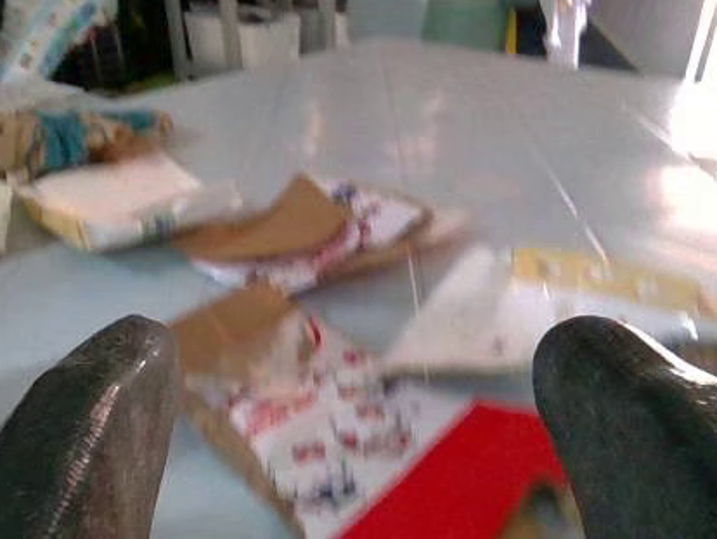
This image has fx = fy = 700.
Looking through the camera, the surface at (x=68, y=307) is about 35 cm away.
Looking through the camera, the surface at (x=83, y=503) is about 6 cm away.
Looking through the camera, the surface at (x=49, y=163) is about 48 cm away.
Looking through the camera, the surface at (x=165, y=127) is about 57 cm away.
